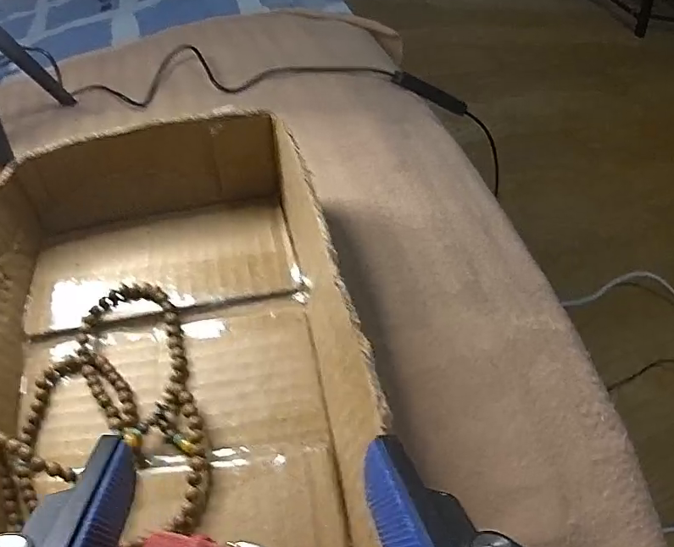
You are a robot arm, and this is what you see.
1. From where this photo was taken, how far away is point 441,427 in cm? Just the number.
22.9
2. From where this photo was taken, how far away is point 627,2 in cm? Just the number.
140.5
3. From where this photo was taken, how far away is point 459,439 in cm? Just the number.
22.5
